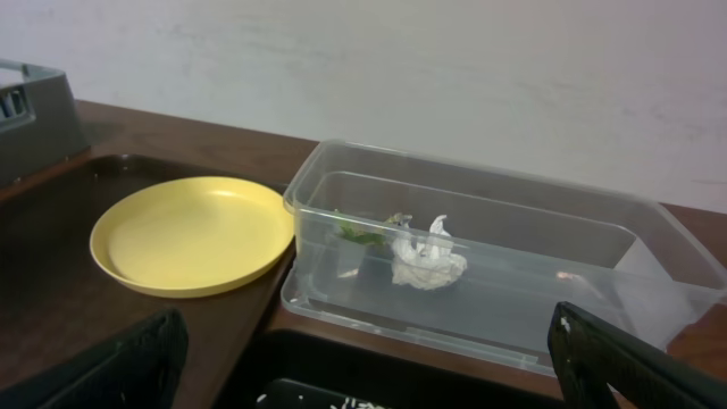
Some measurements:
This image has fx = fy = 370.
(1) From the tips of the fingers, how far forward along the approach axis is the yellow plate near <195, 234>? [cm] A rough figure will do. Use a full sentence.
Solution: Along where the gripper points, the separation between its tips and the yellow plate near <195, 234> is 25 cm.
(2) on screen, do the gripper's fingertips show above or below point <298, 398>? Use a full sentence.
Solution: In the photo, the gripper's fingertips are above point <298, 398>.
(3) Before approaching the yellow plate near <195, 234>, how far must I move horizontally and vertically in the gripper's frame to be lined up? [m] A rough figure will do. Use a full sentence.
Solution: The sideways and vertical offset from the gripper's axis to the yellow plate near <195, 234> is 0.17 m left and 0.11 m down.
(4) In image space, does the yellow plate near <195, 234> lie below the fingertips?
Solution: No.
